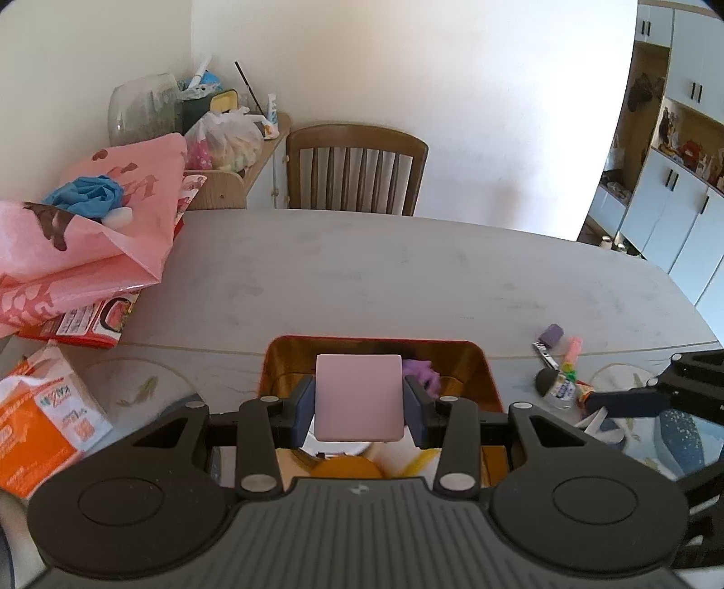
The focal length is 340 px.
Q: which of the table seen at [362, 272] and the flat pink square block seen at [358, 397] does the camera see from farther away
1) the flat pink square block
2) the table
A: 2
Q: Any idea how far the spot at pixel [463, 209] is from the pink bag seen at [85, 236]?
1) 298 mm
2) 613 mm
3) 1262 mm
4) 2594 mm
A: 3
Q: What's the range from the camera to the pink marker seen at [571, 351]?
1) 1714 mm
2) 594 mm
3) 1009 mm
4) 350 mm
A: 4
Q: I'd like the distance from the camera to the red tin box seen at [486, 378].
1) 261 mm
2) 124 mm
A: 1
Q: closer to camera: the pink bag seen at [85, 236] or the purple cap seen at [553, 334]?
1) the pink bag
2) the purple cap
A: 1
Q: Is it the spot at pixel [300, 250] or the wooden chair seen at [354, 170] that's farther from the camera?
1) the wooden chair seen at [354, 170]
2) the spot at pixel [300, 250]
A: 1
